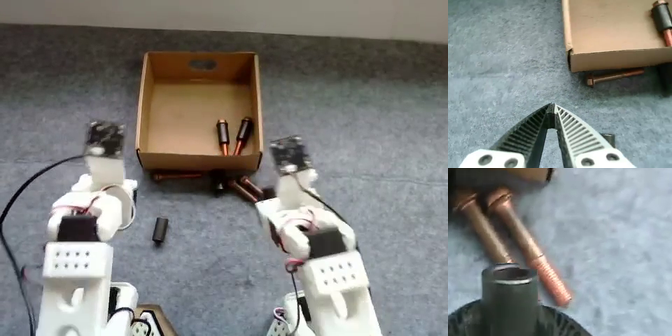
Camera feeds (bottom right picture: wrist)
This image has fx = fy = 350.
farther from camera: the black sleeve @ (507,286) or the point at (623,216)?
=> The point at (623,216).
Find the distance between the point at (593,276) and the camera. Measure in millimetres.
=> 200 millimetres.
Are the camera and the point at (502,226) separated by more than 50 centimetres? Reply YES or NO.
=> NO.
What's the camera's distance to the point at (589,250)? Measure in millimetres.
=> 202 millimetres.
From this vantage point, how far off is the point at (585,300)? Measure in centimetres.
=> 19.8 centimetres.
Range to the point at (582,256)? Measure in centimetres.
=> 20.1 centimetres.
